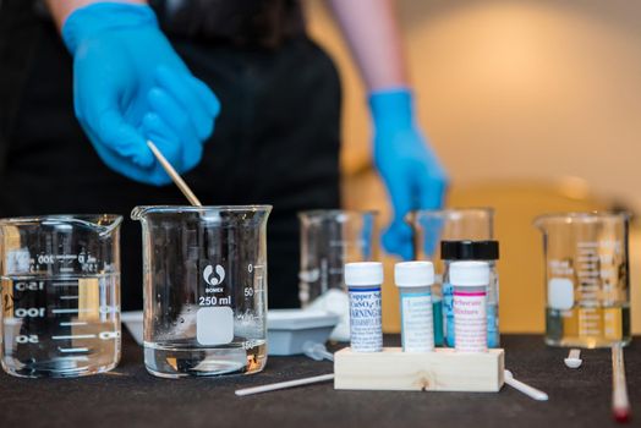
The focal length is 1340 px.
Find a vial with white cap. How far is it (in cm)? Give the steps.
Pixel: (416, 305)
Endpoints: (414, 262), (418, 351)
Size in the image = √((418 - 414)² + (351 - 262)²) = 89 px
Actual size ≈ 5.0 cm
Distance from the camera = focal length × actual size / size in the image = 1340 × 5.0 / 89 = 75.3 cm
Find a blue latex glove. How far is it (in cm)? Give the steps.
Pixel: (404, 165)
Endpoints: (394, 89), (411, 257)
Size in the image = √((411 - 394)² + (257 - 89)²) = 169 px
Actual size ≈ 14.6 cm
Distance from the camera = focal length × actual size / size in the image = 1340 × 14.6 / 169 = 115.8 cm
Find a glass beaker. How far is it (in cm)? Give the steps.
Pixel: (204, 289)
Endpoints: (203, 207), (204, 374)
Size in the image = √((204 - 203)² + (374 - 207)²) = 167 px
Actual size ≈ 9.6 cm
Distance from the camera = focal length × actual size / size in the image = 1340 × 9.6 / 167 = 77.0 cm
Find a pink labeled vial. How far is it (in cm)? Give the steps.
Pixel: (470, 305)
Endpoints: (469, 262), (470, 351)
Size in the image = √((470 - 469)² + (351 - 262)²) = 89 px
Actual size ≈ 4.9 cm
Distance from the camera = focal length × actual size / size in the image = 1340 × 4.9 / 89 = 73.8 cm
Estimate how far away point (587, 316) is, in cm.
88.4
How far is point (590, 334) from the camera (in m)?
0.88
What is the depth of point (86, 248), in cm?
79.4
